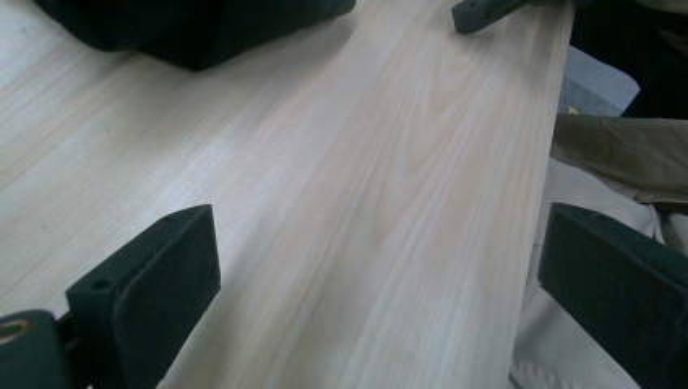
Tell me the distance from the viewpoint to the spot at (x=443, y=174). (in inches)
6.8

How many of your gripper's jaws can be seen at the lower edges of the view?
Two

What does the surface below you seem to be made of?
Wood or wood-look laminate

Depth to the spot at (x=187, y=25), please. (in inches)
5.3

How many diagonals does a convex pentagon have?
Five

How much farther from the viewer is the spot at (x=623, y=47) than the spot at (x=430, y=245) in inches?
6.7

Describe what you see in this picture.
Two dark gripper jaws are over a pale tabletop and its edge, with a black object at the upper left, another dark piece near the top, and light and brownish fabric off to the right.

